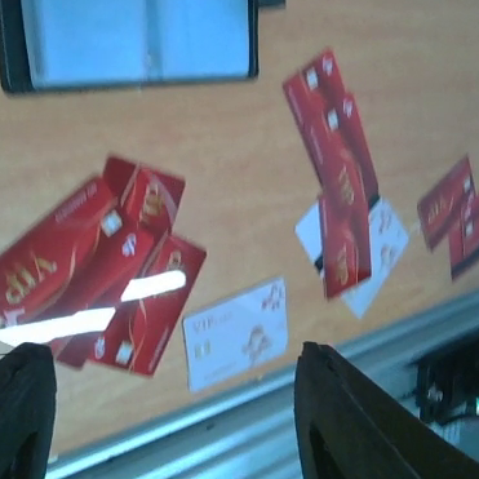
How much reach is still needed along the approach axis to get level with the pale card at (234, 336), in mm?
~193 millimeters
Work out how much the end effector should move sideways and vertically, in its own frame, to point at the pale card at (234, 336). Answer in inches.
1.5 inches to the right / 6.5 inches down
